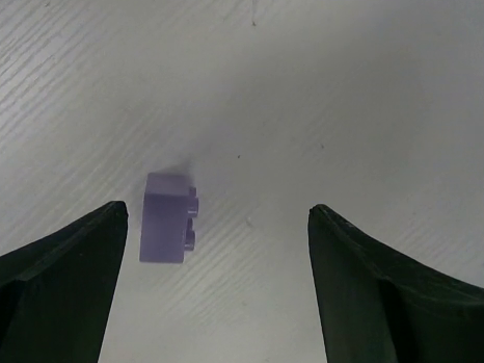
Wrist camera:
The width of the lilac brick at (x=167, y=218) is 2.2 centimeters.
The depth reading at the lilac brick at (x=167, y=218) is 17.0 centimeters.
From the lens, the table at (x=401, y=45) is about 19.8 centimeters away.
